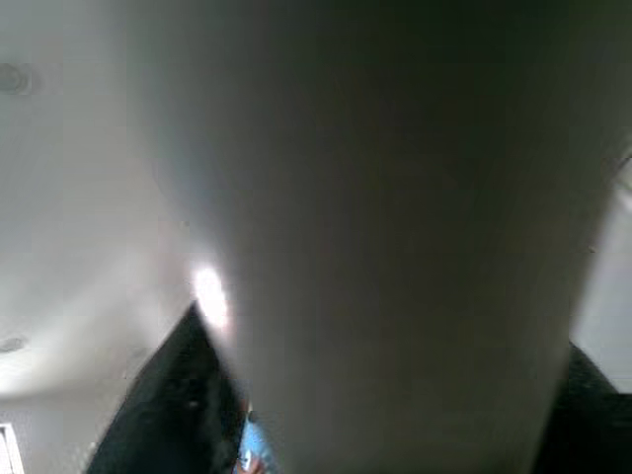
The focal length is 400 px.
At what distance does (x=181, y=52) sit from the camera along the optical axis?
0.097m

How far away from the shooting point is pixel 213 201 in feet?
0.240

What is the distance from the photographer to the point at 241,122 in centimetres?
6.5

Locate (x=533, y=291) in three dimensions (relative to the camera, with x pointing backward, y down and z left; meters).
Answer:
(-0.080, 0.011, -0.042)

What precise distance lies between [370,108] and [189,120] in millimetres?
40

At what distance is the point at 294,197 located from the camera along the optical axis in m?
0.061

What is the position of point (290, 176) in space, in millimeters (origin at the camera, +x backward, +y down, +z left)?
(-61, -9, 4)

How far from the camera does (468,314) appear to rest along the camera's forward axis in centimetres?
6.3

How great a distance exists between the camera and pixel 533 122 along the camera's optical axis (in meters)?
0.073

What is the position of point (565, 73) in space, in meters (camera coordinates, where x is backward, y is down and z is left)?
(-0.078, -0.031, -0.047)

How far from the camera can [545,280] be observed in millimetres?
87

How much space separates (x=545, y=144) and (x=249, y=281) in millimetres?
61

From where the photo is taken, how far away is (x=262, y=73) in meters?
0.062

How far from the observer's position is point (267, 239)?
6.3 centimetres

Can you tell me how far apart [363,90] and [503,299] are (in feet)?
0.140

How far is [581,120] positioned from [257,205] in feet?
0.236

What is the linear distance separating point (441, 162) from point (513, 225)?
26 millimetres
